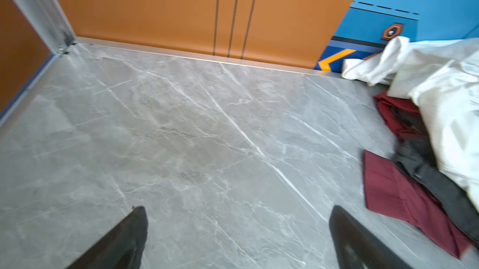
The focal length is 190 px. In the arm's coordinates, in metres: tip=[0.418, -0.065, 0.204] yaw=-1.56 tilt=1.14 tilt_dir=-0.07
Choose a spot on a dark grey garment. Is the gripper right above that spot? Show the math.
Dark grey garment: at (413, 159)
Where the gripper would land: (212, 249)
Offset right in the image ~ 0.366 m
Offset up in the image ~ 0.130 m
Image right, in the arm's axes = (cos(yaw), sin(yaw)) = (cos(-1.56), sin(-1.56)) = (0.011, -1.000)
Image up, in the arm's axes = (-sin(yaw), cos(yaw)) = (1.000, 0.011)
Move = offset right * image right + offset up * image up = 0.366 * (0.011, -1.000) + 0.130 * (1.000, 0.011) = (0.134, -0.365) m
Target = tip + move = (0.418, -0.065) + (0.134, -0.365) = (0.552, -0.430) m
Length of the move = sqrt(0.134**2 + (-0.365)**2) = 0.389 m
Lined up (within 0.02 m)? 0.389 >= 0.02, so no
